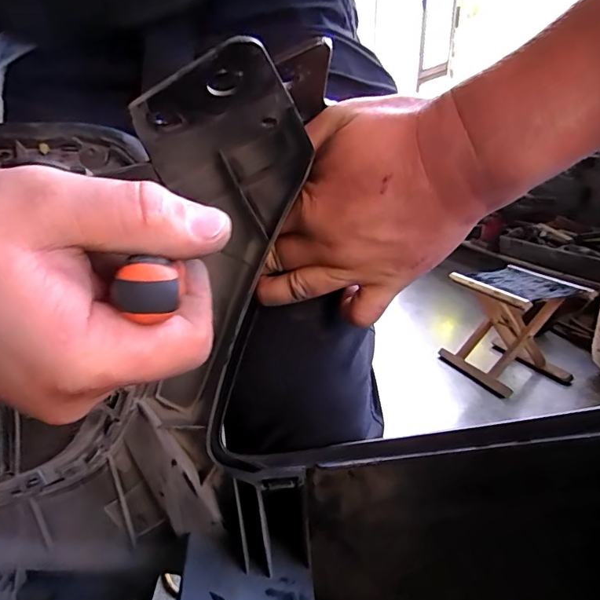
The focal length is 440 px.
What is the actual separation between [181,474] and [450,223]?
27.4 cm

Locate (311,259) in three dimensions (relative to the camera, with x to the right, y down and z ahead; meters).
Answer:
(0.007, -0.024, 0.272)

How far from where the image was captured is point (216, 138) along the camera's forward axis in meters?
0.24

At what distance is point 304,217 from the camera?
261 mm

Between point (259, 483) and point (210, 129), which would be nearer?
point (210, 129)

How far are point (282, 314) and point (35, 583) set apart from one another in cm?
36.7

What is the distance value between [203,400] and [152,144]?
0.632ft

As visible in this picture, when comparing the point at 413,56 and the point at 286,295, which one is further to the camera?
the point at 413,56

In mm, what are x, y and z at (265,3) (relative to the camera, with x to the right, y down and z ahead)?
(-24, -202, 323)

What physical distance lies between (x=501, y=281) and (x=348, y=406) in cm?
129.2

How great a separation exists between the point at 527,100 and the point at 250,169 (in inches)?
5.52

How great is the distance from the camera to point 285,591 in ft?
0.89

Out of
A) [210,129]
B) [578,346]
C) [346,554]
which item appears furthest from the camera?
[578,346]

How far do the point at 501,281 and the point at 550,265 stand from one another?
92.9cm

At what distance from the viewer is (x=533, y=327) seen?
4.504 feet

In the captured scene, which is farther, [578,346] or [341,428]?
[578,346]

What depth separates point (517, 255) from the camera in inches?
93.98

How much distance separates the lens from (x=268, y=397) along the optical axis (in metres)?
0.33

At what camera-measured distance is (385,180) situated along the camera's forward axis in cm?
23.7

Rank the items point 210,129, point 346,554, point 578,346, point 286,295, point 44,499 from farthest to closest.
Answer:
point 578,346 > point 44,499 > point 346,554 > point 286,295 > point 210,129

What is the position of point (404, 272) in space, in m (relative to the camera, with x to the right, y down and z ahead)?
(0.061, -0.016, 0.263)

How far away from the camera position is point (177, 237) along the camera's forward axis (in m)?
0.16

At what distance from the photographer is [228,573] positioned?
294 millimetres
